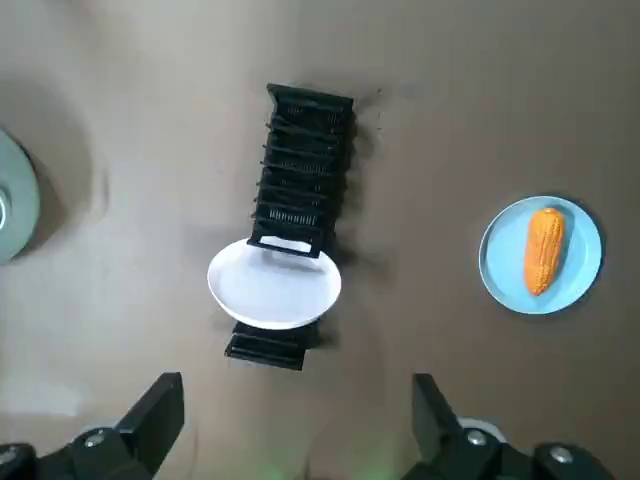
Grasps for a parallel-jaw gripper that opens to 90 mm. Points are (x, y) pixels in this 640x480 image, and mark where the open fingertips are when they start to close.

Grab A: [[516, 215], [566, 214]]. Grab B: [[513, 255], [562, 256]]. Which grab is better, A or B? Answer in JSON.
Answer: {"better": "B", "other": "off_balance"}

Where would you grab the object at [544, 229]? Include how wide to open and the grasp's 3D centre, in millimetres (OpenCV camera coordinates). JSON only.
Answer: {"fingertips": [[513, 240], [565, 248]], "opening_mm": 81, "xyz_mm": [336, 4, 592]}

